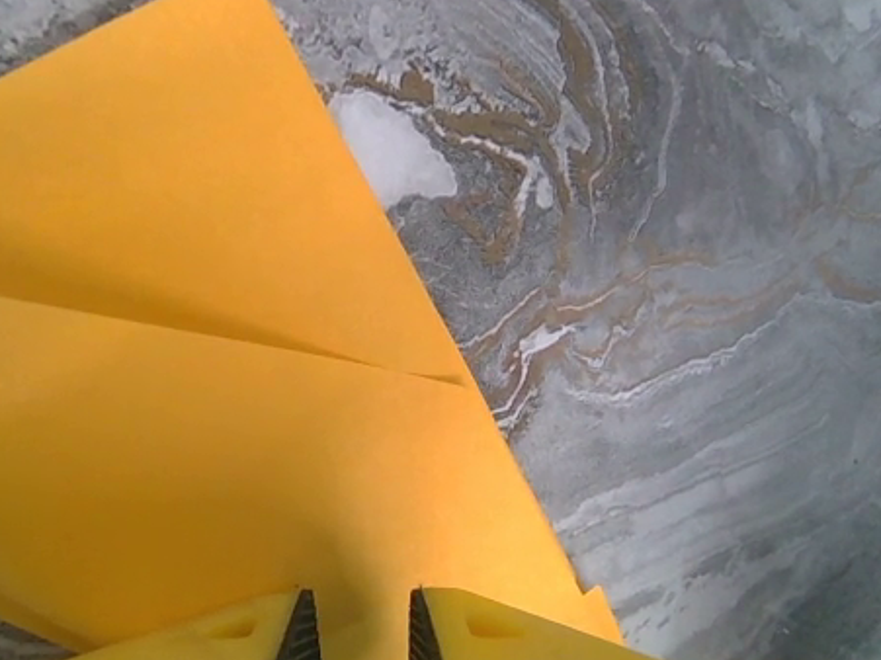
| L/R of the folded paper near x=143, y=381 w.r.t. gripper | left |
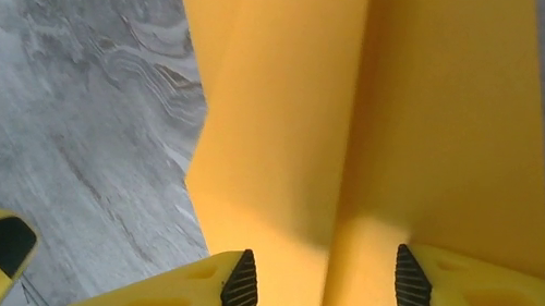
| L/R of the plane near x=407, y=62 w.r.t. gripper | right |
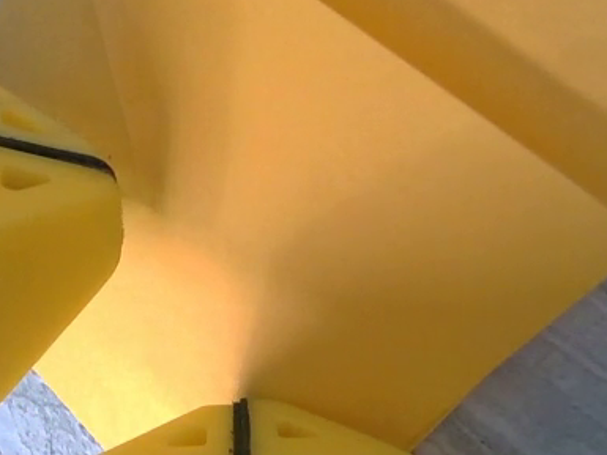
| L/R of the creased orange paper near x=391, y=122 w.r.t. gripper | right |
